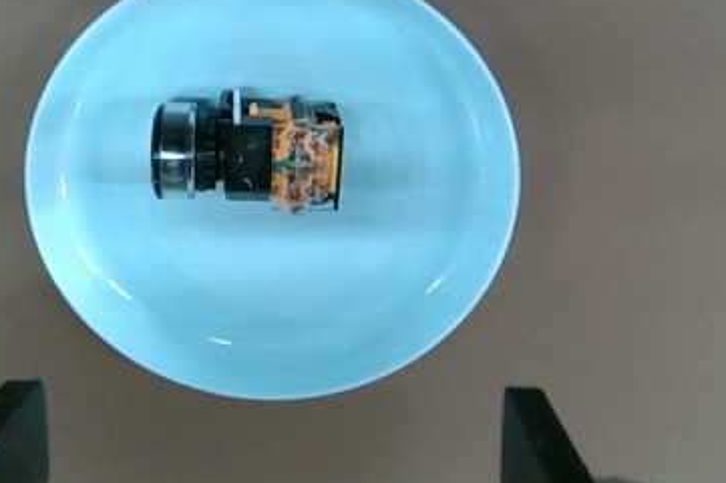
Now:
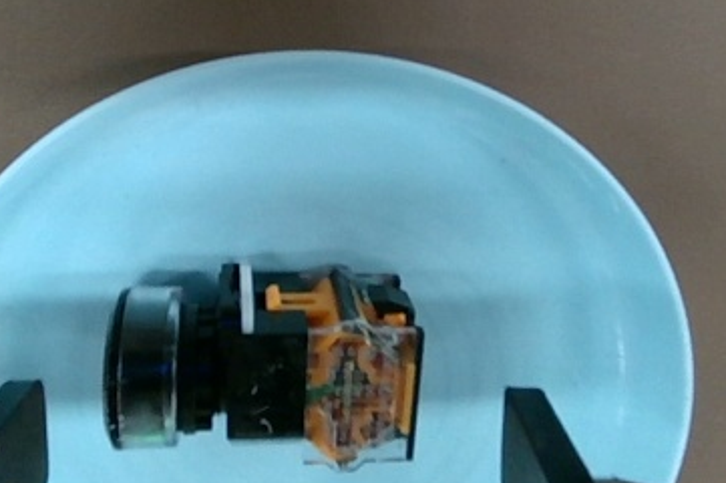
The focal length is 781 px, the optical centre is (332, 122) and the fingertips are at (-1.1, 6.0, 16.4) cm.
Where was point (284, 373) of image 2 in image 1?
[258, 150]
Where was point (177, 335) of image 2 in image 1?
[194, 131]
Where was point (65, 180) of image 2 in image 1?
[125, 34]
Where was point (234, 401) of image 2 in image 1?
[228, 168]
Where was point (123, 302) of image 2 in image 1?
[161, 112]
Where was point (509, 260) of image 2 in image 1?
[406, 95]
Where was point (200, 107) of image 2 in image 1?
out of view
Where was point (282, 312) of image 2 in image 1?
[258, 117]
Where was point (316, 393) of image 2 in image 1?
[278, 164]
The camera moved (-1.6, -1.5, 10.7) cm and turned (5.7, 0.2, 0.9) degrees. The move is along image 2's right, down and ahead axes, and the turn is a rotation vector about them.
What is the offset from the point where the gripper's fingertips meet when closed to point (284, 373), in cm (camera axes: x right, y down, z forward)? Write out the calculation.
Same point in image 1: (258, 150)
Lens distortion: small
Without the rotation = (258, 150) rotated by (-5.7, -0.2, -0.9) degrees = (256, 230)
Disparity in y = 230 - 373 = -143 px
Pixels from centre = 230 - 122 = 108 px
Depth = (focal length * move down - pixels from centre * move ahead) / disparity = (781 * (-1.5) - 108 * 10.7) / (-143) = (-1171.5 - 1155.6) / (-143) = -2327.1 / (-143) = 16.3 cm
Right of the camera = (x - centre x) * depth / focal length = (284 - 332) * 16.3 / 781 = -1.0 cm
Down from the camera = (y - centre y) * depth / focal length = (373 - 122) * 16.3 / 781 = 5.2 cm
Offset = (right, down, depth) - fingertips = (-1.0, 5.2, 16.3) - (-1.1, 6.0, 16.4) = (0.1, -0.8, -0.1) cm
Between the fingers? yes
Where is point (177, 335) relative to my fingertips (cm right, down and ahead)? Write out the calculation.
Same point in image 1: (194, 131)
Lens distortion: small
Without the rotation = (194, 131) rotated by (-5.7, -0.2, -0.9) degrees = (191, 211)
Disparity in y = 211 - 335 = -124 px
Pixels from centre = 211 - 122 = 89 px
Depth = (focal length * move down - pixels from centre * move ahead) / disparity = (781 * (-1.5) - 89 * 10.7) / (-124) = (-1171.5 - 952.3) / (-124) = -2123.8 / (-124) = 17.1 cm
Right of the camera = (x - centre x) * depth / focal length = (177 - 332) * 17.1 / 781 = -3.4 cm
Down from the camera = (y - centre y) * depth / focal length = (335 - 122) * 17.1 / 781 = 4.7 cm
Offset = (right, down, depth) - fingertips = (-3.4, 4.7, 17.1) - (-1.1, 6.0, 16.4) = (-2.3, -1.3, 0.7) cm
Between the fingers? maybe
